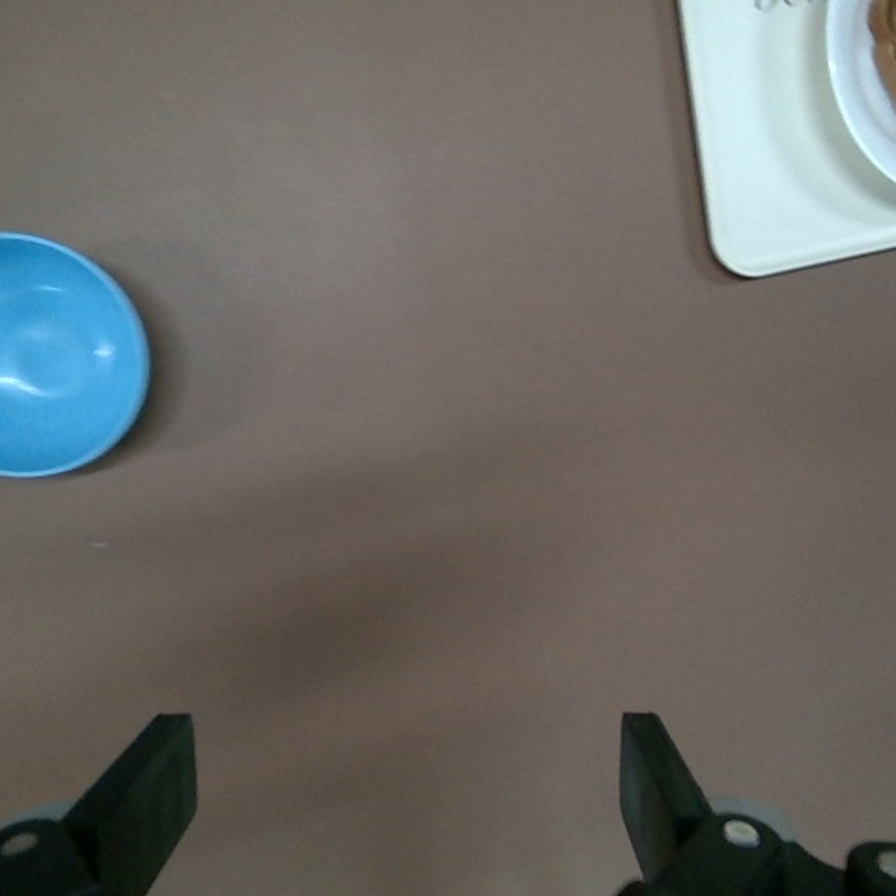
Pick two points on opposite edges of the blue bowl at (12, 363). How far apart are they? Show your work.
Real size ≈ 13.4 cm
Opposite edges: (11, 234), (11, 475)
Size in pixels = 475 - 234 = 241 px
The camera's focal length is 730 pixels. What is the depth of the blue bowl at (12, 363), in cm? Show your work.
Distance from the camera = focal length · real size / size in pixels = 730 · 13.4 / 241 = 40.6 cm
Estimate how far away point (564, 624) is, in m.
0.548
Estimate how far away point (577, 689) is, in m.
0.558
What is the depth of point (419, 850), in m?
0.554
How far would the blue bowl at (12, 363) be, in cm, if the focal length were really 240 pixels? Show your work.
Distance from the camera = focal length · real size / size in pixels = 240 · 13.4 / 241 = 13.3 cm
